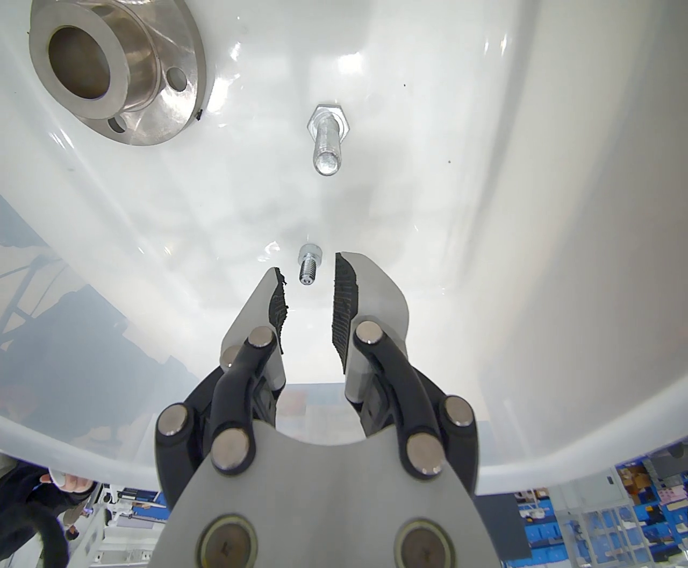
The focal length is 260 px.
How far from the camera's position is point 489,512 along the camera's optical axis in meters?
0.678

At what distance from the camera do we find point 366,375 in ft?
0.270

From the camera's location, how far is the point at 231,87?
0.089 meters

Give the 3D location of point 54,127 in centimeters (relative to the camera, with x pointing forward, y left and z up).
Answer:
(9.7, 11.4, 6.0)

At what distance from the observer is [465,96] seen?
0.290 ft

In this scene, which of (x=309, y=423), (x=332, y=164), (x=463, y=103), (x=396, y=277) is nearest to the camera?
(x=332, y=164)

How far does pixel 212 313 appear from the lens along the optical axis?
0.184m

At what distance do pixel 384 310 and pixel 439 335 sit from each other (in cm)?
12.1

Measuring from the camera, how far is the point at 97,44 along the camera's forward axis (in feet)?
0.216

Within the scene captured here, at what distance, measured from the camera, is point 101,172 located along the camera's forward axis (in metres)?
0.112

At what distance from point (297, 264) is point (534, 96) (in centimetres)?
12.7

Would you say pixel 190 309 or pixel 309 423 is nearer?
pixel 309 423

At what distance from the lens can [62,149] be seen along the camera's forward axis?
0.341 ft

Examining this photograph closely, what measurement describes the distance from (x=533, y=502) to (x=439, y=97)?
647.2cm

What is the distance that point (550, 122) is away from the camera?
91mm

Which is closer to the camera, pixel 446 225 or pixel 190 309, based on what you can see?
pixel 446 225

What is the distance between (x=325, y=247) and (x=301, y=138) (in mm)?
55

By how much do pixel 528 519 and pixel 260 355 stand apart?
621.0 centimetres

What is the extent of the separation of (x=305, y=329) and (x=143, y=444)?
0.111 meters

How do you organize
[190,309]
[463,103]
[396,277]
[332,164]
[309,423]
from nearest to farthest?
1. [332,164]
2. [463,103]
3. [309,423]
4. [396,277]
5. [190,309]

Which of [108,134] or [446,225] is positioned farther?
[446,225]

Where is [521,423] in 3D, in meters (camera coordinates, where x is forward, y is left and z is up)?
(0.102, -0.080, -0.063)

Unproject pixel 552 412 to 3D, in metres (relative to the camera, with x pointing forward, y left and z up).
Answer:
(0.087, -0.080, -0.050)
